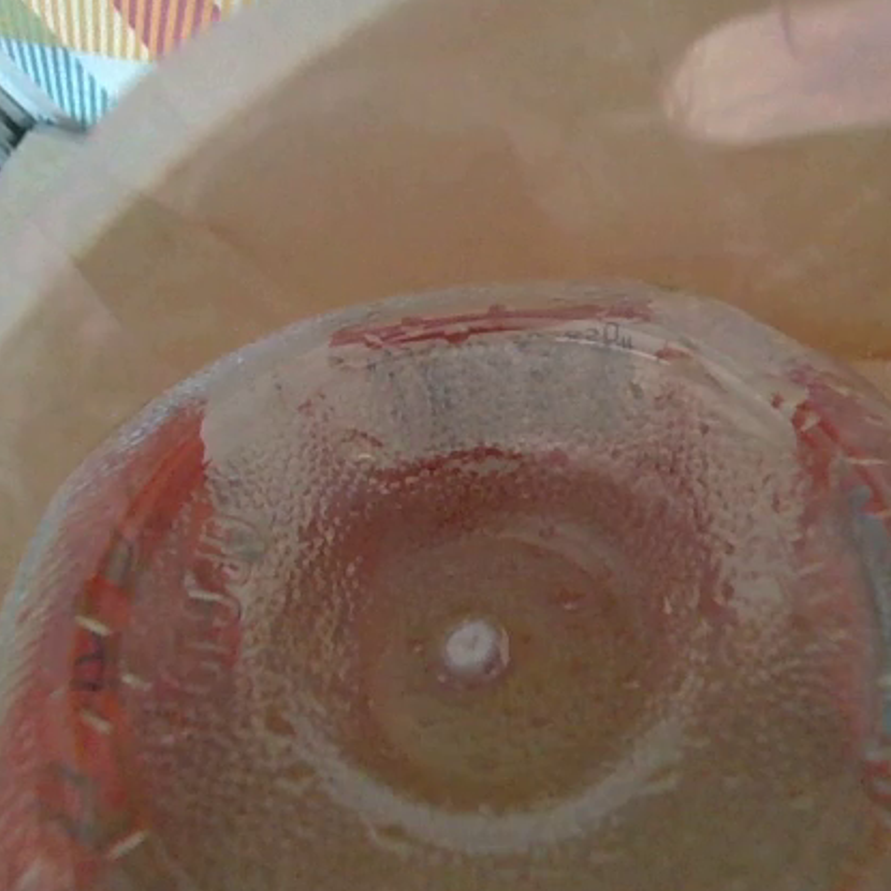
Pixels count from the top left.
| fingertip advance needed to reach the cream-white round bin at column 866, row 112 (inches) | 3.0 |
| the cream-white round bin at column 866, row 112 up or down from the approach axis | up |
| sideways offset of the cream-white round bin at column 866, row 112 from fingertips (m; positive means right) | 0.061 |
